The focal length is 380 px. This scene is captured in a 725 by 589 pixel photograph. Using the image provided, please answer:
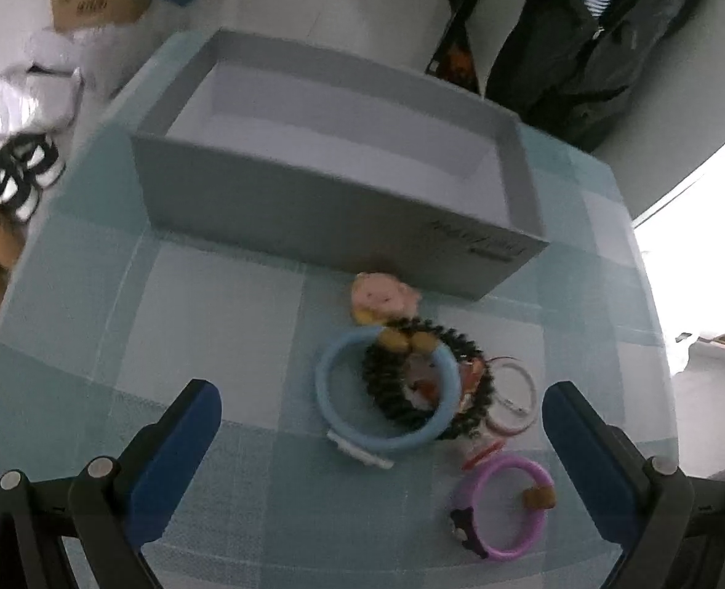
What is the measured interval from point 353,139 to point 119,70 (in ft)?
2.74

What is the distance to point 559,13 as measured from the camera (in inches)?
13.36

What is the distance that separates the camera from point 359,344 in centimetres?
17.2

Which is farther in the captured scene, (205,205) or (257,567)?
(205,205)

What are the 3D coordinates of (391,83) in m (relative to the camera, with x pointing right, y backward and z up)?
(0.015, -0.187, 0.117)

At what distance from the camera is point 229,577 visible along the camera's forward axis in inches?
4.48

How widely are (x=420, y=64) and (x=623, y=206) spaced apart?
3.252ft

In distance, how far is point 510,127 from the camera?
0.20 m

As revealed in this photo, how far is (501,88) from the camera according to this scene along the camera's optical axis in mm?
493

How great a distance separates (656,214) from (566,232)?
274mm

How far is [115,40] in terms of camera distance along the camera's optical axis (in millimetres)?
602

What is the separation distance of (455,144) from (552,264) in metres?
0.10

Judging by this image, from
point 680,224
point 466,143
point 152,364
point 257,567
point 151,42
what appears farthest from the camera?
point 151,42

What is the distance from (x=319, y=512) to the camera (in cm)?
13.7

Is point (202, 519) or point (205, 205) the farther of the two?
point (205, 205)

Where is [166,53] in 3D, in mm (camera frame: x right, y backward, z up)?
(-153, -218, 181)

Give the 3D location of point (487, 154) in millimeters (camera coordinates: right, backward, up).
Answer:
(78, -218, 88)

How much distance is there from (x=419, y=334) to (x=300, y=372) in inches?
2.10

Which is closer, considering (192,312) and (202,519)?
(202,519)

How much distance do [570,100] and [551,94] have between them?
0.107 ft

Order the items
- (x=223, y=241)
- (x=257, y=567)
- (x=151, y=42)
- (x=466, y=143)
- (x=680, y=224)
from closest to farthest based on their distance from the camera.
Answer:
(x=257, y=567), (x=223, y=241), (x=466, y=143), (x=680, y=224), (x=151, y=42)

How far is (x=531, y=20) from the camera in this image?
39.9 centimetres

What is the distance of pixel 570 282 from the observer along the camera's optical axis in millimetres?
232
